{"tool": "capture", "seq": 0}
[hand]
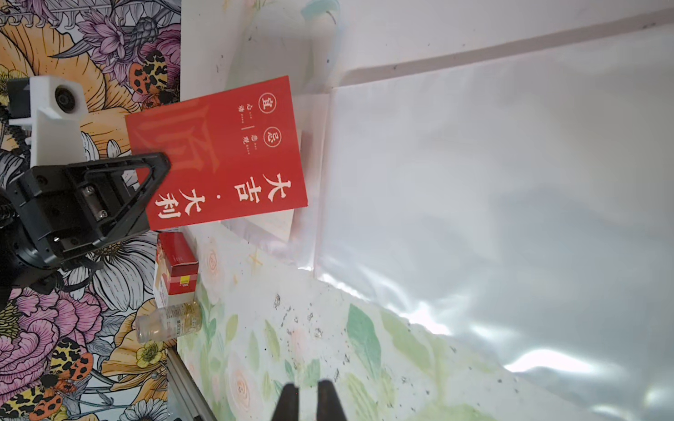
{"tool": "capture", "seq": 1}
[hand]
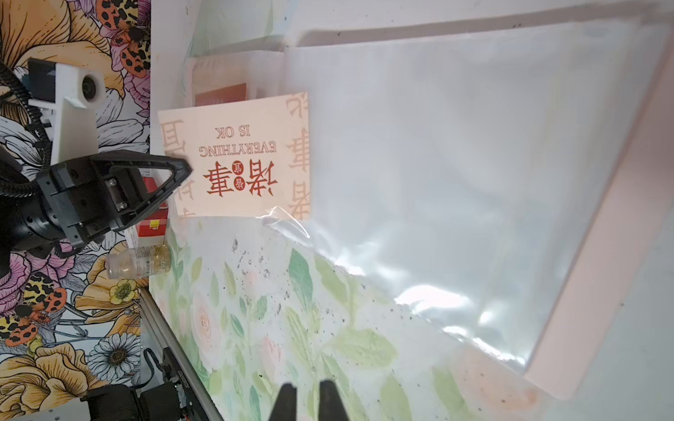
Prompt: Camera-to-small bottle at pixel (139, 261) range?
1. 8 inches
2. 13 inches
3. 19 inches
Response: 3. 19 inches

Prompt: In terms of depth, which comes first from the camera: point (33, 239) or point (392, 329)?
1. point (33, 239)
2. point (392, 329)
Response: 2. point (392, 329)

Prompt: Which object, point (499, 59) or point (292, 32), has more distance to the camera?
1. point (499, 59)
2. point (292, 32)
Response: 2. point (292, 32)

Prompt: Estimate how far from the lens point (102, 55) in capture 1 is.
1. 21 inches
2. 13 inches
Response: 1. 21 inches

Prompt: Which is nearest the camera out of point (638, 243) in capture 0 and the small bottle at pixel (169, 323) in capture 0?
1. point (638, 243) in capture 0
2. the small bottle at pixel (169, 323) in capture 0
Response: 1. point (638, 243) in capture 0

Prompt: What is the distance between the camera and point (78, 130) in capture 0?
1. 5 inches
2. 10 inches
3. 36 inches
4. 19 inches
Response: 2. 10 inches

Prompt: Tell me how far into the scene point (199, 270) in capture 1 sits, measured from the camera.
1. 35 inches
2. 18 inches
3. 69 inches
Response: 2. 18 inches

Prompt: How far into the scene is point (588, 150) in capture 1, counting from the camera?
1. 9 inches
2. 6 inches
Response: 2. 6 inches

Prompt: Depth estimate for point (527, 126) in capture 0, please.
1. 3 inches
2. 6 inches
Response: 2. 6 inches

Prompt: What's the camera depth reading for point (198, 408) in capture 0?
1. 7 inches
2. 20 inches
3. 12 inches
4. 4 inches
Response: 2. 20 inches

